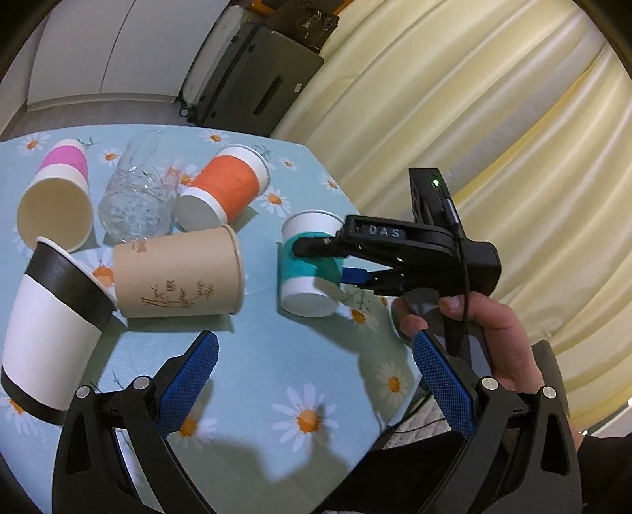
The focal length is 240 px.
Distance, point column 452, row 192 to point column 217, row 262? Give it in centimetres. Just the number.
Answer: 81.8
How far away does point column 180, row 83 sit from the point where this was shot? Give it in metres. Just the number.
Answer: 0.947
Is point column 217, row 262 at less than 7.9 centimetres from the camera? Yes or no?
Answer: no
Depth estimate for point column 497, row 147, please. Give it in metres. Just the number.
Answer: 0.565
